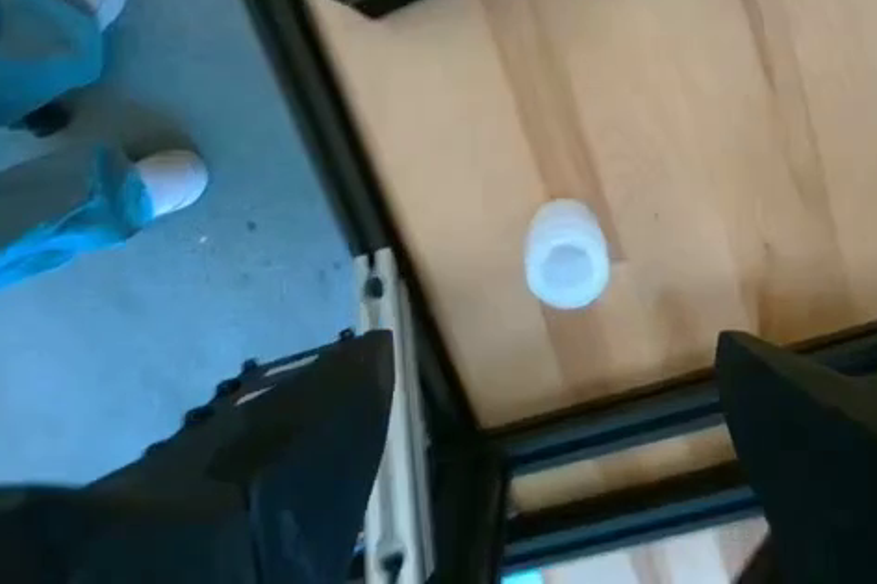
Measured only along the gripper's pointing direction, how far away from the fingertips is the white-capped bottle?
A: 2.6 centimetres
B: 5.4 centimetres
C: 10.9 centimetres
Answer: C
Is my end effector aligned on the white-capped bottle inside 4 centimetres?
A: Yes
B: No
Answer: A
